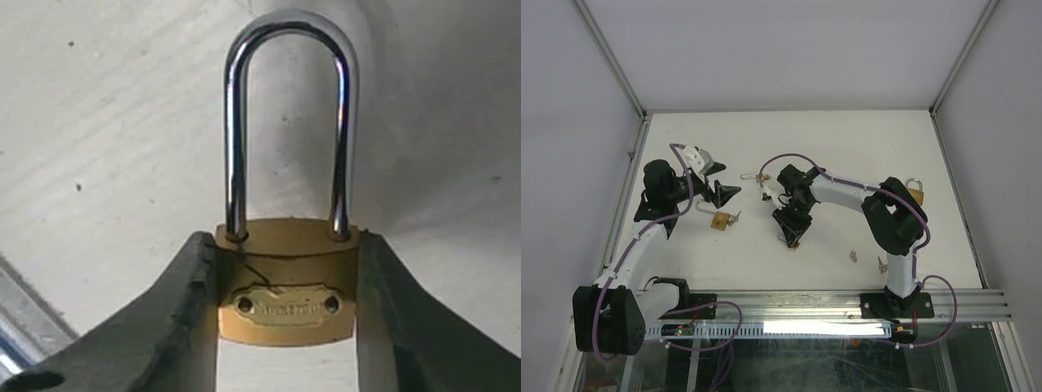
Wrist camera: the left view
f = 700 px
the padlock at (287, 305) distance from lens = 14cm.
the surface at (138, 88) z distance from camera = 16cm.
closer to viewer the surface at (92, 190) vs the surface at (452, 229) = The surface at (452, 229).
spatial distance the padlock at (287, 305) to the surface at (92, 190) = 8cm.
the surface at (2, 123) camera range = 19cm.
